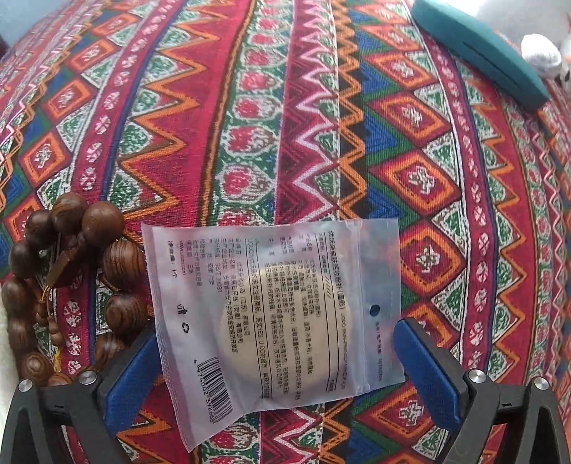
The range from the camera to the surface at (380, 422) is 0.09 m.
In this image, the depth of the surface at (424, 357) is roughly 0.07 m.
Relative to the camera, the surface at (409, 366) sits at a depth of 0.08 m.
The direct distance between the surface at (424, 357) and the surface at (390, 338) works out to 0.03 m.
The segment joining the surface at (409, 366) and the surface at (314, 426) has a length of 0.06 m.
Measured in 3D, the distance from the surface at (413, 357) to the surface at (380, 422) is 0.06 m.
